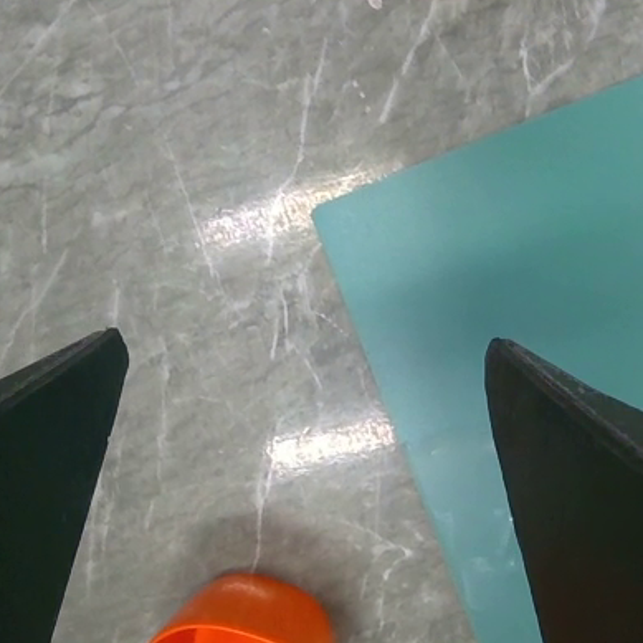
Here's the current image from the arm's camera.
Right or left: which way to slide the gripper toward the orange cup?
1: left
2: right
1
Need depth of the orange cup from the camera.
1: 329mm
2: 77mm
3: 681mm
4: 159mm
1
